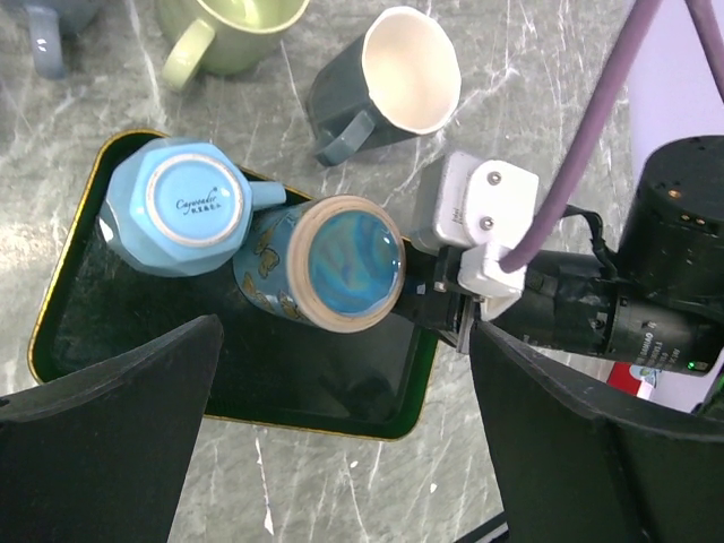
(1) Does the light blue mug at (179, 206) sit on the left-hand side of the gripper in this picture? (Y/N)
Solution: Y.
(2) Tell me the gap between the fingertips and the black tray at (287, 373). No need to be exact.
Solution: 24 centimeters.
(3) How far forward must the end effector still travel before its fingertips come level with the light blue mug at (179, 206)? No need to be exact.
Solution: 8 centimeters.
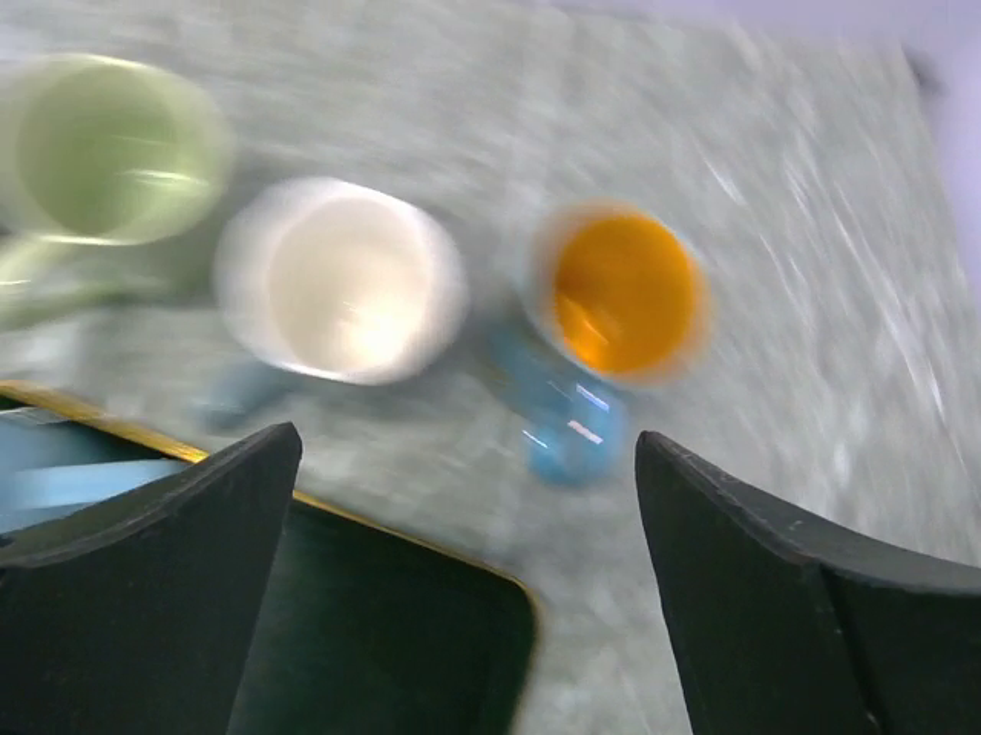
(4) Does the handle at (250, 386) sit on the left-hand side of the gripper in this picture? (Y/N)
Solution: Y.
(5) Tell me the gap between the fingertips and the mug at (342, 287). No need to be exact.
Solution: 13 centimeters.
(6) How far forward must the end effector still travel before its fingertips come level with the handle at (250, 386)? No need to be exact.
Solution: 12 centimeters.
